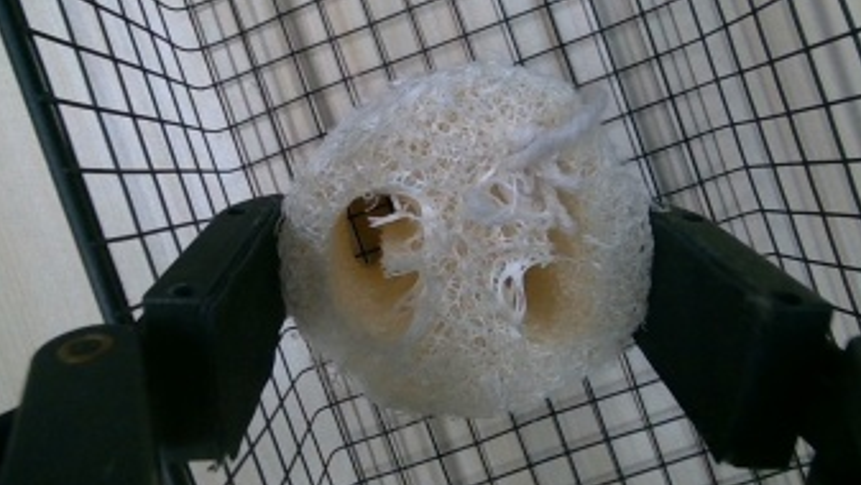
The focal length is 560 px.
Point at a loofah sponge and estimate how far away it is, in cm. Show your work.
Position in the image: (466, 241)
Opposite edges: (282, 239), (650, 239)
Size in pixels = 650 - 282 = 368 px
Real size ≈ 5.8 cm
Distance = focal length * real size / size in pixels = 560 * 5.8 / 368 = 8.8 cm
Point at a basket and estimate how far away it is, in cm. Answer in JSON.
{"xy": [215, 11], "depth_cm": 17.3}
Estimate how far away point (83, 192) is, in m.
0.096
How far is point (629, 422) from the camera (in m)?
0.172
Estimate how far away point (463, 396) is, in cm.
8.6
